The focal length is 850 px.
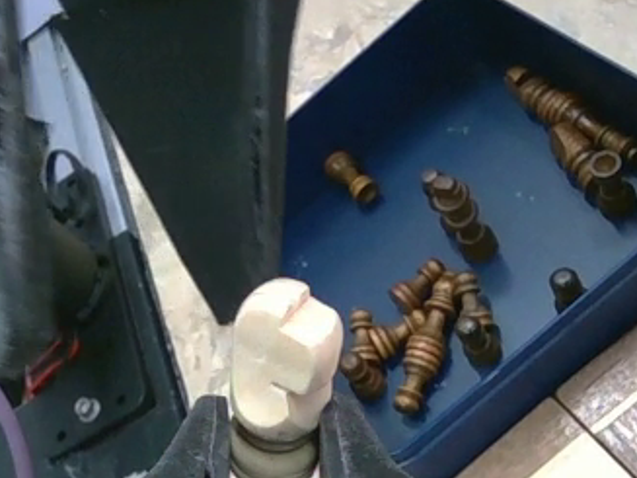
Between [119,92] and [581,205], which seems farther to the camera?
[581,205]

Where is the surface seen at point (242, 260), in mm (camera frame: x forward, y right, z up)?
(136, -12, -4)

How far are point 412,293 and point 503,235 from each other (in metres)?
0.052

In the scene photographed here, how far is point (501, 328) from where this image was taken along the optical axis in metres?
0.373

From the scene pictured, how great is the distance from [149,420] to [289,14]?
335mm

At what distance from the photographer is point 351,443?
0.368 ft

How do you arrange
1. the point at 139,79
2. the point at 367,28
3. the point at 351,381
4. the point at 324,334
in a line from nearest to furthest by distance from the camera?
1. the point at 324,334
2. the point at 139,79
3. the point at 351,381
4. the point at 367,28

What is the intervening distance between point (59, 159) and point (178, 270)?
0.155 meters

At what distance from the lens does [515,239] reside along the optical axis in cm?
39.6

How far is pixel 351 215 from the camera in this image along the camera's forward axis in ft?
1.468

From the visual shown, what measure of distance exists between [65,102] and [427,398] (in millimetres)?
388

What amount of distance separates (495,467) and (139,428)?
19.7cm

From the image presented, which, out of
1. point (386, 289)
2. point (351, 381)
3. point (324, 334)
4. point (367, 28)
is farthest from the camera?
point (367, 28)

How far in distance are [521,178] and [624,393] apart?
0.134 meters

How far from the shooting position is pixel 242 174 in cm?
13.3

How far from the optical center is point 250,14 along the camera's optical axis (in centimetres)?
12.9

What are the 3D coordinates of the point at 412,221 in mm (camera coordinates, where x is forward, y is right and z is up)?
(428, 46, 8)

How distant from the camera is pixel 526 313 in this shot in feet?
1.216

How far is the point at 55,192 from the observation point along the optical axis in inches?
21.60

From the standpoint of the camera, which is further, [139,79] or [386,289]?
[386,289]

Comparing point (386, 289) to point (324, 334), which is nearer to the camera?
point (324, 334)

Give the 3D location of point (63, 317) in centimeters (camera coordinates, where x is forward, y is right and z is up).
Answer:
(47.5, -14.6, -4.4)

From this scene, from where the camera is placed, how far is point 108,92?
0.152 metres
